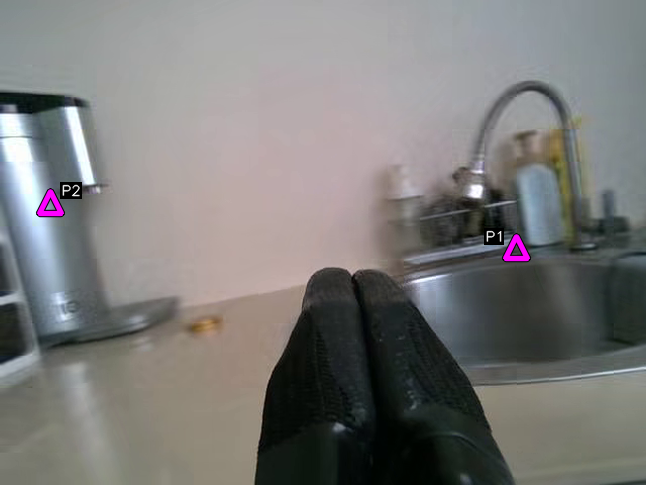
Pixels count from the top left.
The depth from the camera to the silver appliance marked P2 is 60 centimetres.
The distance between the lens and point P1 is 65 centimetres.
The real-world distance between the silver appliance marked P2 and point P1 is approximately 71 centimetres.
